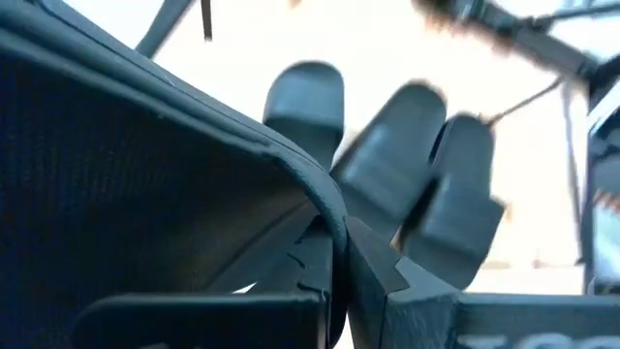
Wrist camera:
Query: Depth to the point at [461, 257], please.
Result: The camera is 0.350 meters from the point at [461, 257].
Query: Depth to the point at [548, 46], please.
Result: I'd say 0.629 meters.
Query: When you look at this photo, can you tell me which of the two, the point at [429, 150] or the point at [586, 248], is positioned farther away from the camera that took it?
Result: The point at [586, 248] is farther.
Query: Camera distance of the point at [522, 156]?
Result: Maybe 0.542 meters.
